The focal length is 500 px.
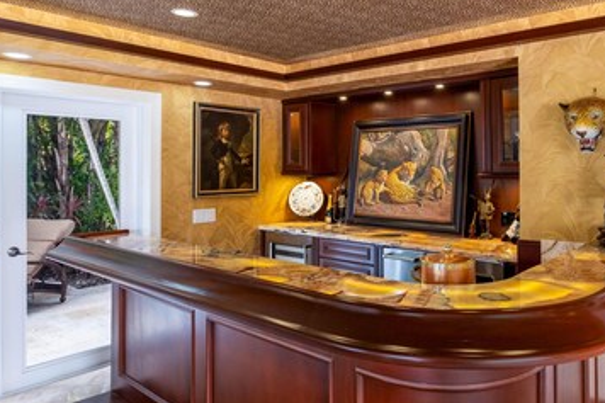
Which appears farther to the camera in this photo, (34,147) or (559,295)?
(34,147)

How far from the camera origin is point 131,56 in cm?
365

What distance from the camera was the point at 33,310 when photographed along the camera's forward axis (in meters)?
3.96

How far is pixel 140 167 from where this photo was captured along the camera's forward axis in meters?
4.33

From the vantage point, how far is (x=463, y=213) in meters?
3.97

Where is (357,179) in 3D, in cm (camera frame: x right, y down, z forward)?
(56, -22, 482)

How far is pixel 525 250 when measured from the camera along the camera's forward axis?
2436 millimetres

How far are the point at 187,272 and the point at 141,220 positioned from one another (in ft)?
8.04

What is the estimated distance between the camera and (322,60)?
4.22 meters

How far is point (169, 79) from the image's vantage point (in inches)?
163

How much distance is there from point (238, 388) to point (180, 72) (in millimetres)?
2598

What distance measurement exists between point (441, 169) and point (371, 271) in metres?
1.06

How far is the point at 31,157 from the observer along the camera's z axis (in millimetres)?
3834

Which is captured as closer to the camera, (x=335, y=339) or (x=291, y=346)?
(x=335, y=339)

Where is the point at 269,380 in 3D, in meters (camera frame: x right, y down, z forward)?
(-0.11, 0.65, 1.91)

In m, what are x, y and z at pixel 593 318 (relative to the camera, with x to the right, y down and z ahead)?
(0.81, 0.33, 1.28)

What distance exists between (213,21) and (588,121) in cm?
237

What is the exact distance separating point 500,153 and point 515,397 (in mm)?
2446

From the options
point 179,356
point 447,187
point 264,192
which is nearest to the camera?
point 179,356

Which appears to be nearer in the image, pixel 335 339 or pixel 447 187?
pixel 335 339

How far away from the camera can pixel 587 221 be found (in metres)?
2.66

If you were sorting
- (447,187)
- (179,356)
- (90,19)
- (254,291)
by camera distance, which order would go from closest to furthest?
(254,291) → (179,356) → (90,19) → (447,187)

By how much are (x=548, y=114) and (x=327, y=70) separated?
1993 mm
